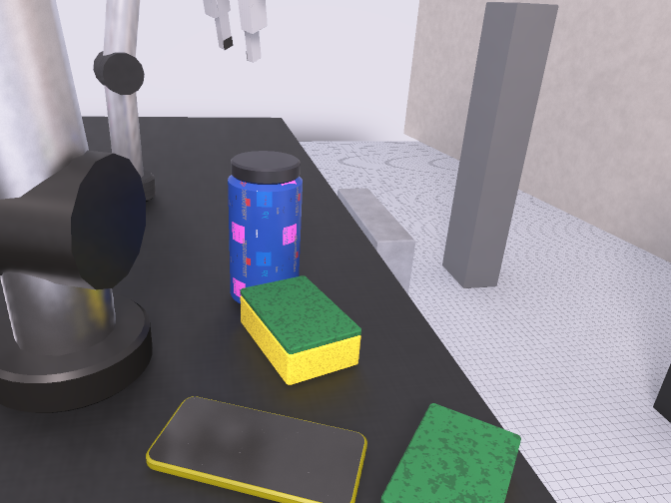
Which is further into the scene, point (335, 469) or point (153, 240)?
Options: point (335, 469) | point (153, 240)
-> point (153, 240)
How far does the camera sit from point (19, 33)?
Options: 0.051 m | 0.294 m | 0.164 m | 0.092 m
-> 0.294 m
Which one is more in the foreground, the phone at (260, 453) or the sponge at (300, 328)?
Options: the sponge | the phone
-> the phone
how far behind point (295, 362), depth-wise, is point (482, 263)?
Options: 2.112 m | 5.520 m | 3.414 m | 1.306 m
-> 2.112 m
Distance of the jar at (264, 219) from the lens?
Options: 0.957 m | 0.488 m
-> 0.488 m
